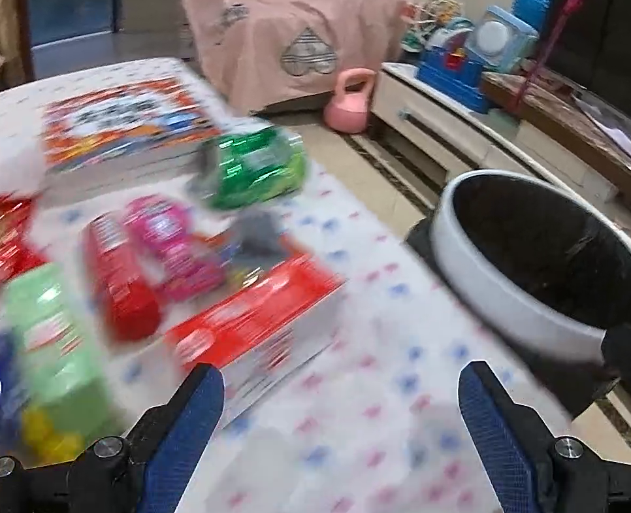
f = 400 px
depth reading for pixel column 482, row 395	9.3 cm
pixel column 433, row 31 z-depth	126.2 cm
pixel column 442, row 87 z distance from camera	115.2 cm
